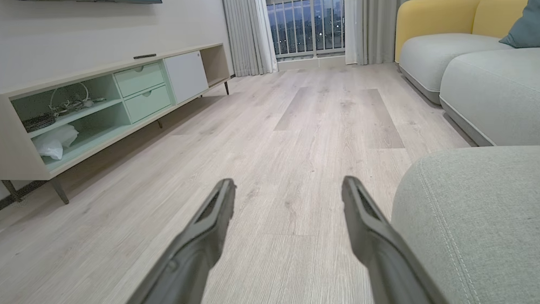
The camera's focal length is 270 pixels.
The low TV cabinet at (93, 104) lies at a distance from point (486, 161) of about 161cm.
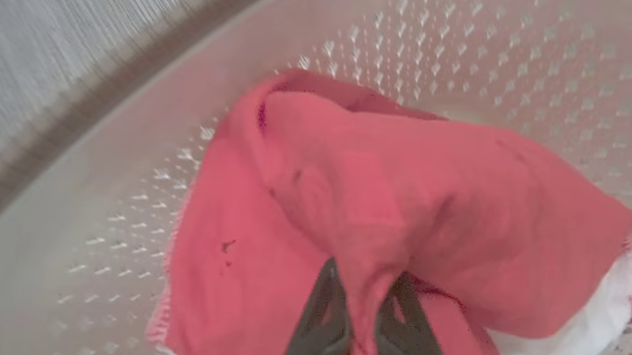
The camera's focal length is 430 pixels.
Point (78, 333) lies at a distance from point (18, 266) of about 5cm.
